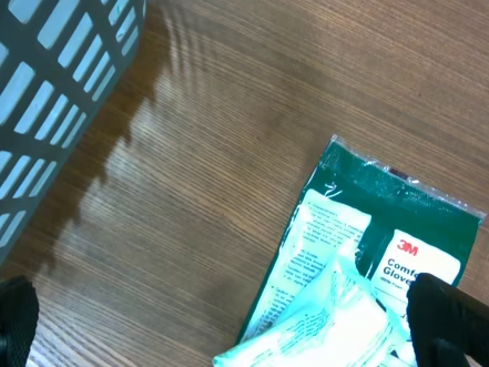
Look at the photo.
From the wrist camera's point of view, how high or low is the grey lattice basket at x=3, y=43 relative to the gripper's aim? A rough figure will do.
Up: 57 mm

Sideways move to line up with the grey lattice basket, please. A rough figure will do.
Left: 75 mm

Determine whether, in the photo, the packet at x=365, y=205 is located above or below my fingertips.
Above

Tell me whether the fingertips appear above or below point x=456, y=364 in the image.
Above

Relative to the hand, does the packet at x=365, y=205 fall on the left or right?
Right

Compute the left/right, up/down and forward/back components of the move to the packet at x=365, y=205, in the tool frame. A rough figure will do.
Right: 106 mm, down: 74 mm and forward: 163 mm

